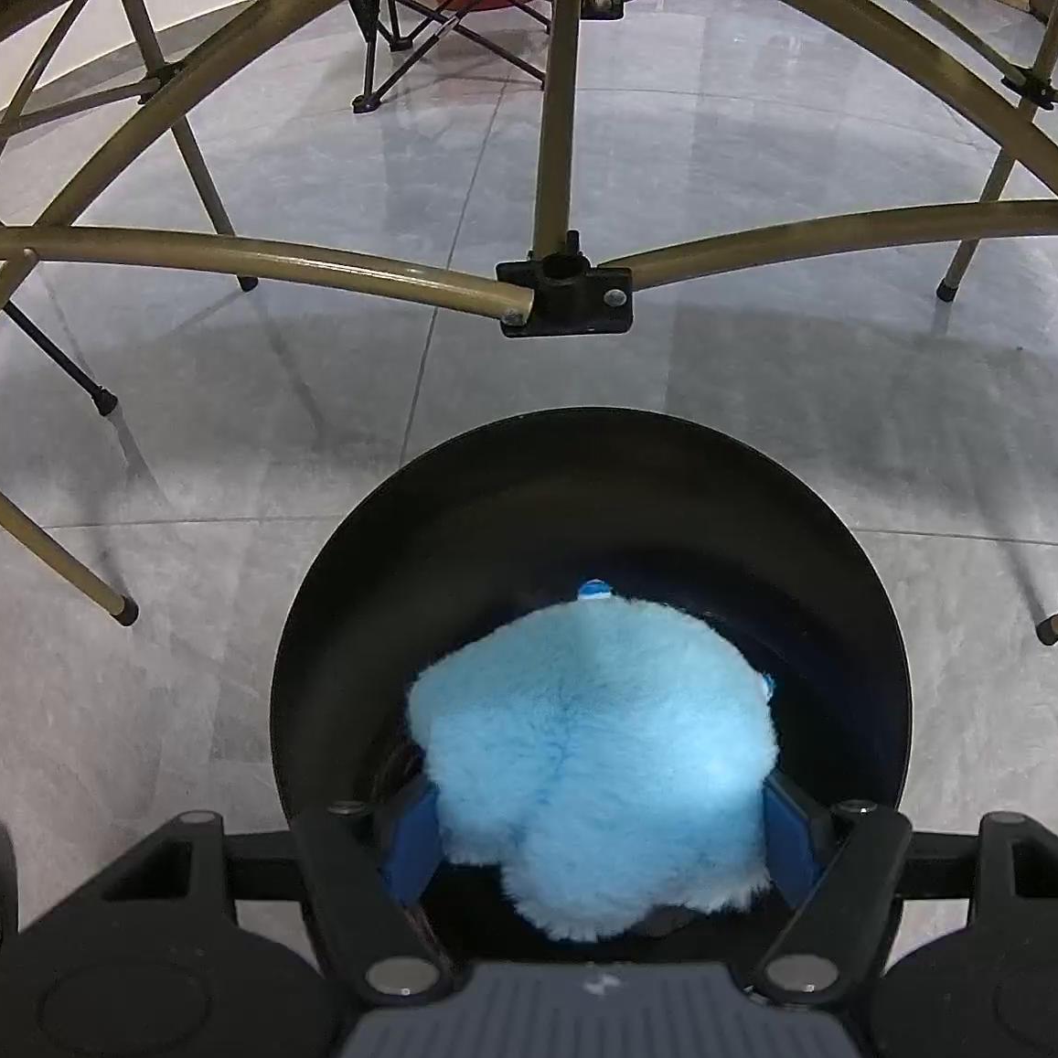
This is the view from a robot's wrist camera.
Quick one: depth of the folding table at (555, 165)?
9.3 inches
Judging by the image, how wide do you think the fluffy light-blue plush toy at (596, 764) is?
2.8 inches
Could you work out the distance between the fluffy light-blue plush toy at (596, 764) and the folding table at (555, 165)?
9.4 inches
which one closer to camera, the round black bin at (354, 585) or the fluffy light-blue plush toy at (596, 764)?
The fluffy light-blue plush toy
